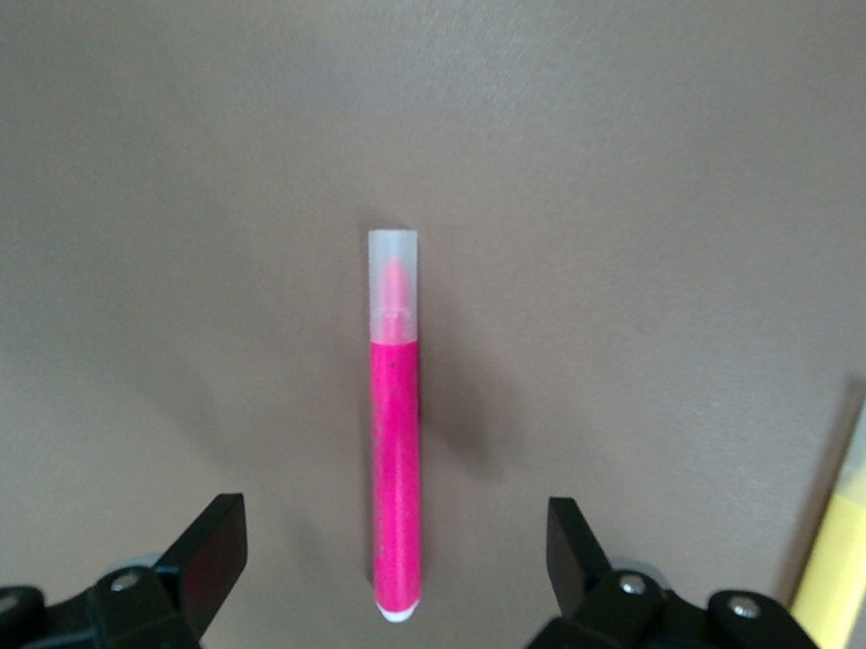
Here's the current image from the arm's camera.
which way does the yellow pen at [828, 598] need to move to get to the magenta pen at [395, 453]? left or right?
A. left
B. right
A.

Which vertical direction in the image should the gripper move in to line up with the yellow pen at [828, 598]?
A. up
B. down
B.

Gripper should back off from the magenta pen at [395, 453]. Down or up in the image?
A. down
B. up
A.

